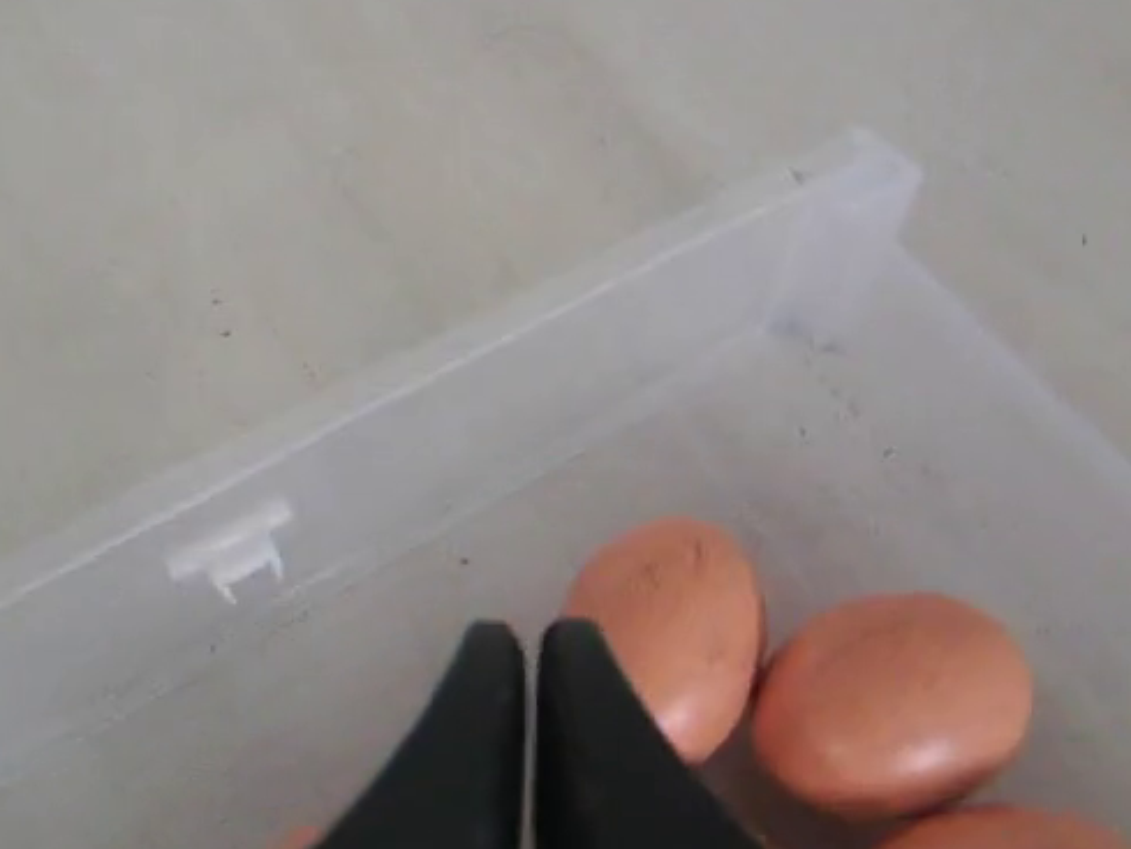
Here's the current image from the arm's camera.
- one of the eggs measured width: 5.4 cm
